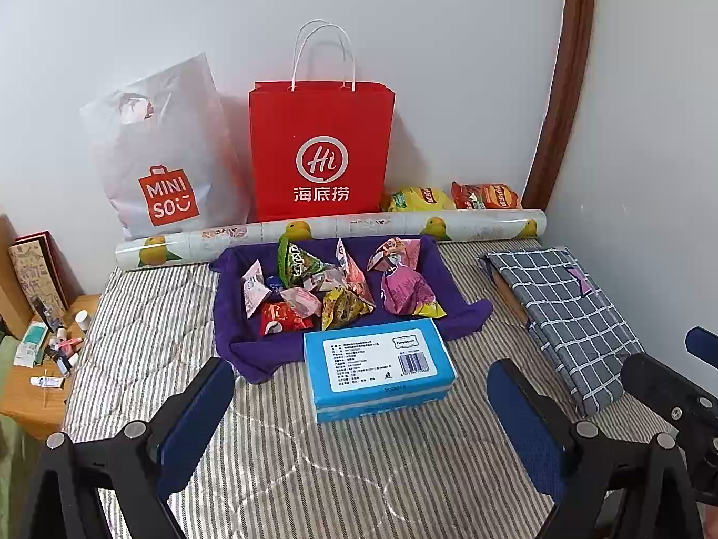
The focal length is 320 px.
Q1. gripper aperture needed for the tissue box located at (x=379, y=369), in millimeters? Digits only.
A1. 97

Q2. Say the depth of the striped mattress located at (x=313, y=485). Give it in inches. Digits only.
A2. 11

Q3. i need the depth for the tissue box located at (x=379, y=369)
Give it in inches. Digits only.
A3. 13

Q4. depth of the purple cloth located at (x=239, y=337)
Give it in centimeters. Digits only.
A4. 36

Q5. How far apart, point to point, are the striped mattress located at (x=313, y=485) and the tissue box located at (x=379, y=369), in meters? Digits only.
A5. 0.14

